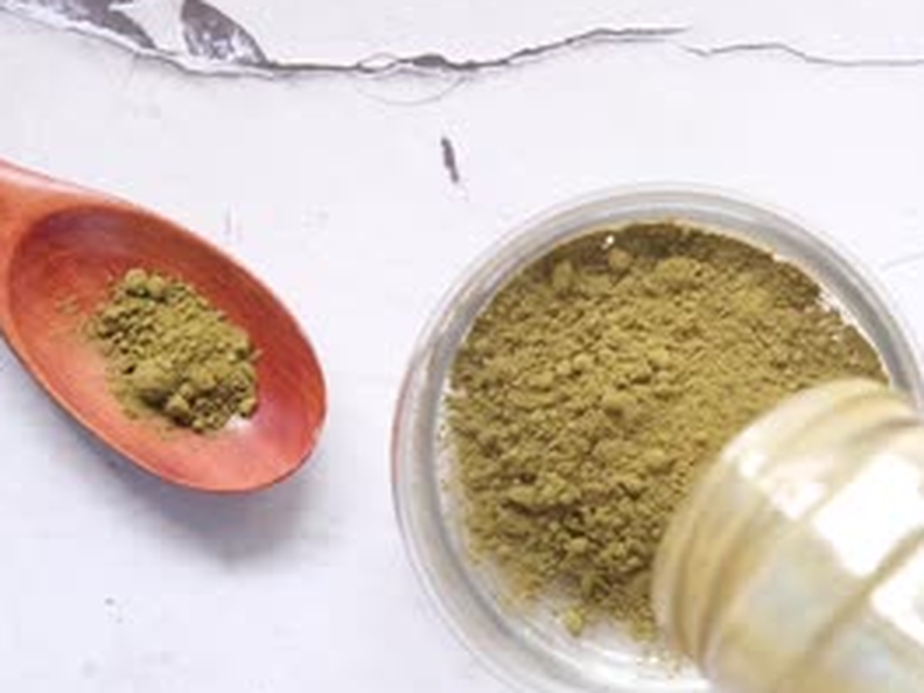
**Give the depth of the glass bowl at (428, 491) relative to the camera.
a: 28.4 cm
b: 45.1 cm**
b

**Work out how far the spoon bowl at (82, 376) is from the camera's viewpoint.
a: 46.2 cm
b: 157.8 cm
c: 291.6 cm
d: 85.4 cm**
a

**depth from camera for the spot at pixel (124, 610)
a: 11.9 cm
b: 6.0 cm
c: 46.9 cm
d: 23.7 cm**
c

